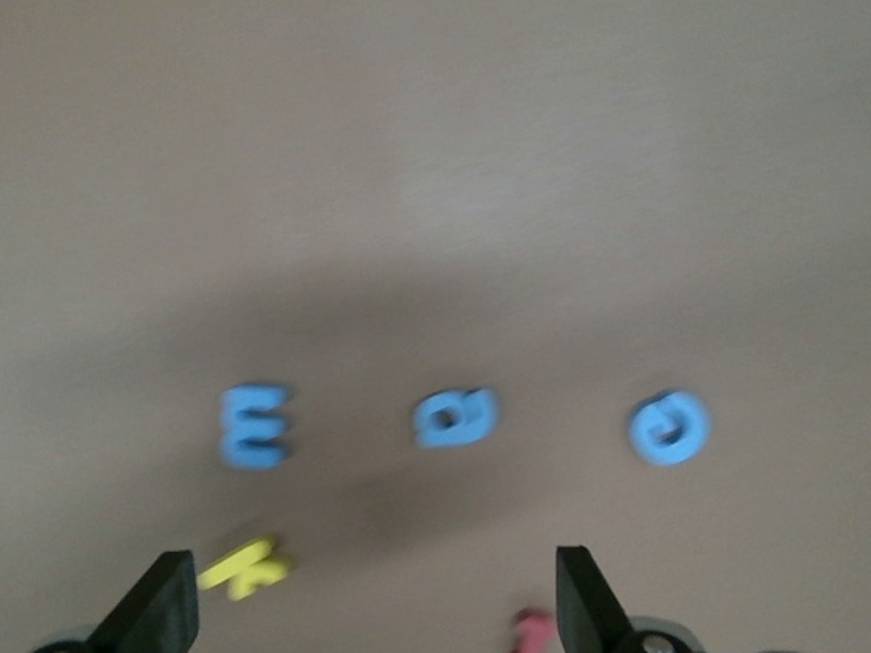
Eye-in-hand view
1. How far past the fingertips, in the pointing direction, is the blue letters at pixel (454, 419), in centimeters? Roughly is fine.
12 cm
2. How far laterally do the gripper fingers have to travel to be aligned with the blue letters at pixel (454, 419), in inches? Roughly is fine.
right 1 in
